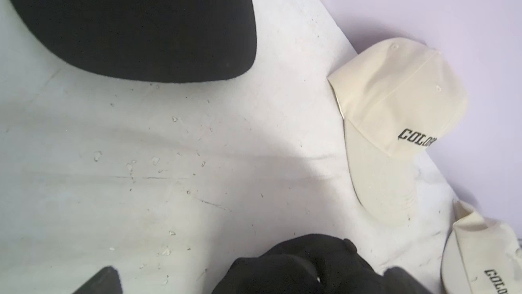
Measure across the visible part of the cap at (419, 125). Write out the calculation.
True size: about 14.9 cm
Edge pixels: (345, 143), (462, 116)
Size in pixels = sqrt((462 - 345)^2 + (143 - 116)^2) = 120 px
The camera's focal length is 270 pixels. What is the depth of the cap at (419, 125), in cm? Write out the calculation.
Depth = focal length * true size / size in pixels = 270 * 14.9 / 120 = 33.5 cm
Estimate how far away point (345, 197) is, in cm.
30.3
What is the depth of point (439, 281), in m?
0.432
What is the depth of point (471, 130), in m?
0.441
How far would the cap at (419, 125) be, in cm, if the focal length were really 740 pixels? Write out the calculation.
Depth = focal length * true size / size in pixels = 740 * 14.9 / 120 = 91.9 cm
